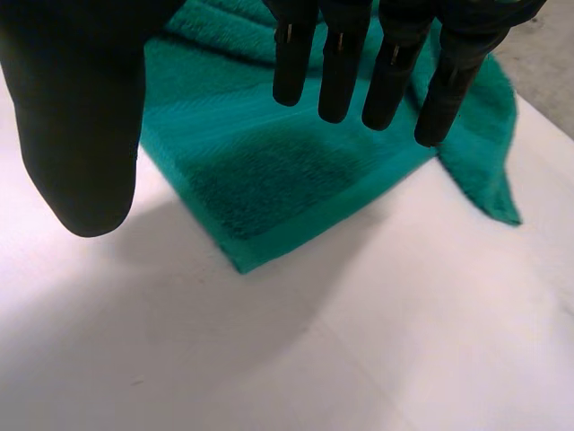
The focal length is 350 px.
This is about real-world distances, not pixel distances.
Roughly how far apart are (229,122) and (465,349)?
17.0 centimetres

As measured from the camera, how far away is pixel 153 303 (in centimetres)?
12.3

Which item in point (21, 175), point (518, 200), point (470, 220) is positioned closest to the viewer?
point (21, 175)

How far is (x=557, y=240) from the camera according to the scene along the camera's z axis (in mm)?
278

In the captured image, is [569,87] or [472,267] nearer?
[472,267]

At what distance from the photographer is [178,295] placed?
0.128m

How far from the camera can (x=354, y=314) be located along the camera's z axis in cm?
15.5

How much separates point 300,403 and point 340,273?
0.199 ft

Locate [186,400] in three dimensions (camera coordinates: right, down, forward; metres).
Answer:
(-0.031, 0.059, 0.110)

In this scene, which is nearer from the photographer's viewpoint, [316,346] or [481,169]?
[316,346]

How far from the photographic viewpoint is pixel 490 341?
181 millimetres

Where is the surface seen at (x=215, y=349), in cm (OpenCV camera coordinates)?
(-2.4, 4.8, 12.2)

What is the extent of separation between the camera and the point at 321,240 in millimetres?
173

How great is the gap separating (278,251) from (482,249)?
14.7 cm

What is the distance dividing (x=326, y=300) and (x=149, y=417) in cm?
8.0

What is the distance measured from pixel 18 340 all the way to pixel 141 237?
0.161 feet

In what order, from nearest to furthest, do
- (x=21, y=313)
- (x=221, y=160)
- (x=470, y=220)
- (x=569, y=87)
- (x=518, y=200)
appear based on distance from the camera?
(x=21, y=313)
(x=221, y=160)
(x=470, y=220)
(x=518, y=200)
(x=569, y=87)

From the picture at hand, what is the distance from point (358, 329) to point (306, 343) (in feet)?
0.089

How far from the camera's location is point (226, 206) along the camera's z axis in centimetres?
16.3

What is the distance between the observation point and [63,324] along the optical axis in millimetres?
109

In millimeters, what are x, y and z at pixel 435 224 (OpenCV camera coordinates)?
(95, 8, 222)

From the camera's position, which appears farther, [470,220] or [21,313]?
[470,220]

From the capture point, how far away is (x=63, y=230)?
0.415ft
